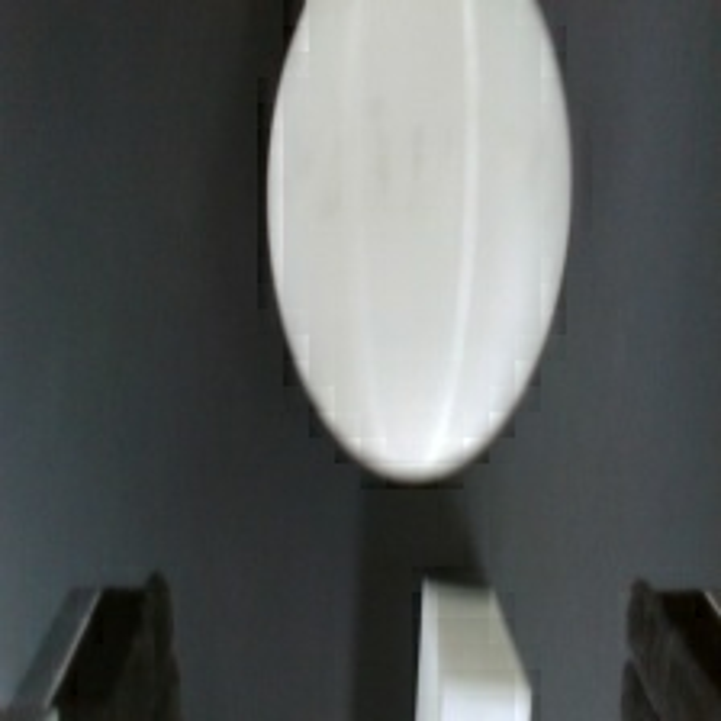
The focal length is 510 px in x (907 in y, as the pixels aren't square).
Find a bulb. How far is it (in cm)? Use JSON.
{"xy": [420, 226], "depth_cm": 8.4}
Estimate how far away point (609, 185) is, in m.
0.14
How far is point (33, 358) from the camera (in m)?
0.14
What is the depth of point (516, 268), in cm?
8.8
